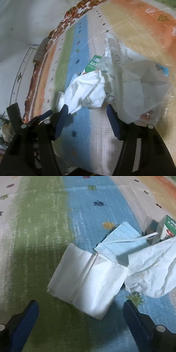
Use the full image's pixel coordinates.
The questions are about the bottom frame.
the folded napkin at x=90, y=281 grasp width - 7 cm.
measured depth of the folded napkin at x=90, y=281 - 13 cm.
